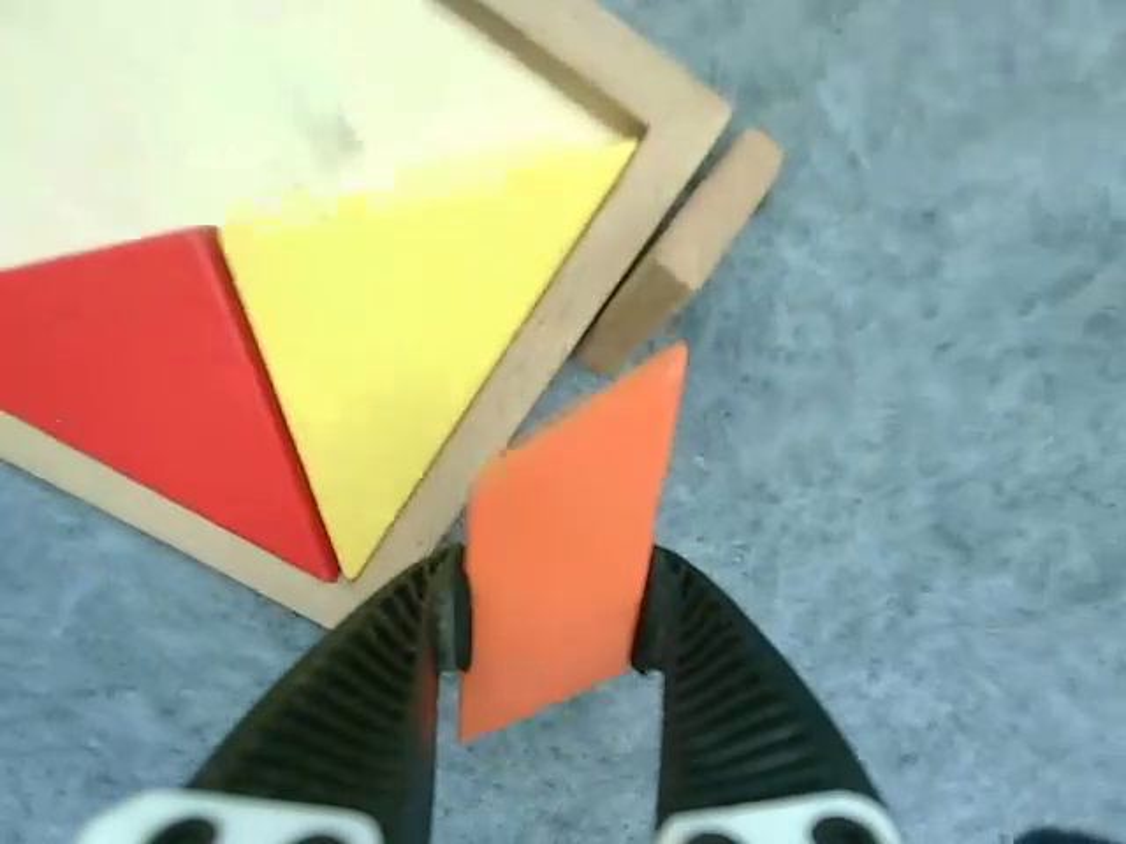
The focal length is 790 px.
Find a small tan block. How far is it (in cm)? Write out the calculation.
Location: (687, 245)
Edges: (599, 370), (772, 139)
Size in pixels = sqrt((772 - 599)^2 + (370 - 139)^2) = 289 px
True size: about 4.6 cm
Depth = focal length * true size / size in pixels = 790 * 4.6 / 289 = 12.6 cm
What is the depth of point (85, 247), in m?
0.134
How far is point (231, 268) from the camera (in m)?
0.129
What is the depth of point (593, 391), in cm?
14.5
